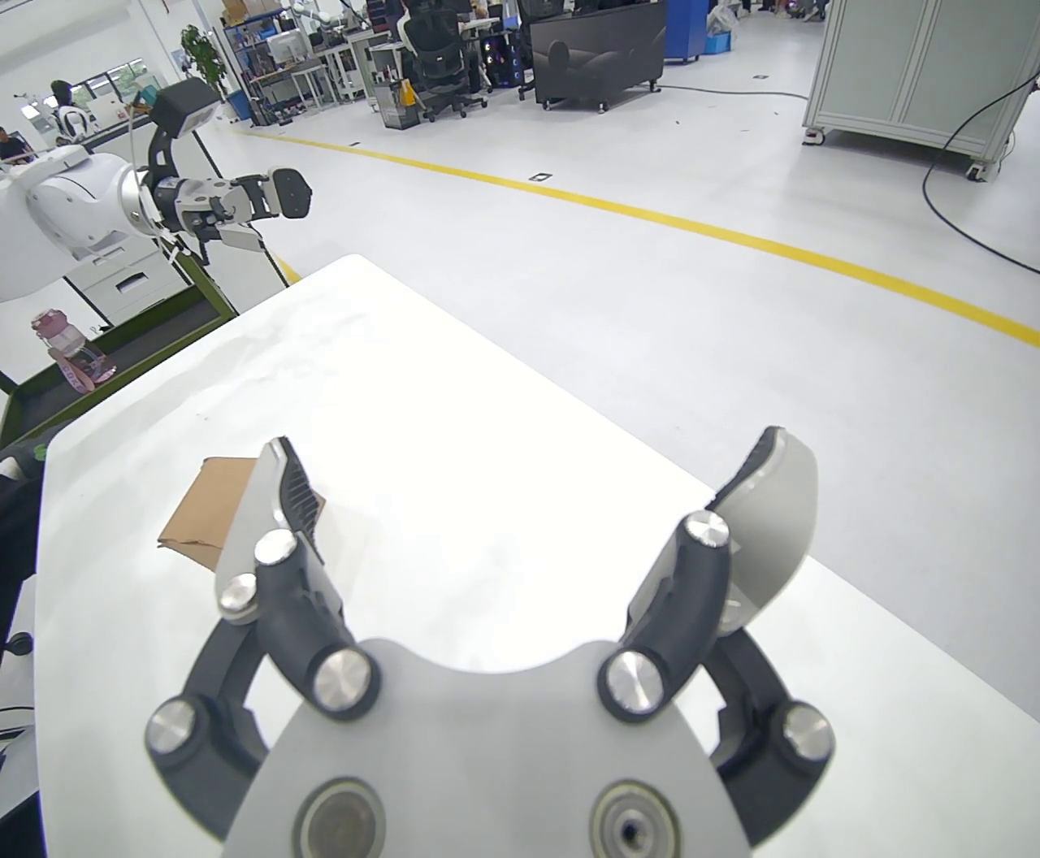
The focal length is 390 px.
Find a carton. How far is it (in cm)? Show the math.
Pixel: (204, 504)
Edge pixels: (185, 556), (224, 456)
Apparent span = sqrt((224 - 185)^2 + (556 - 456)^2) = 107 px
Actual span: about 8.6 cm
Distance from the camera = focal length * actual span / apparent span = 390 * 8.6 / 107 = 31.3 cm
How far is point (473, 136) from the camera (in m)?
2.401
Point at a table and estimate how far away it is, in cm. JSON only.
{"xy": [405, 366], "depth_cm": 49.3}
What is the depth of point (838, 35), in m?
1.793
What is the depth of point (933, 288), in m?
1.293
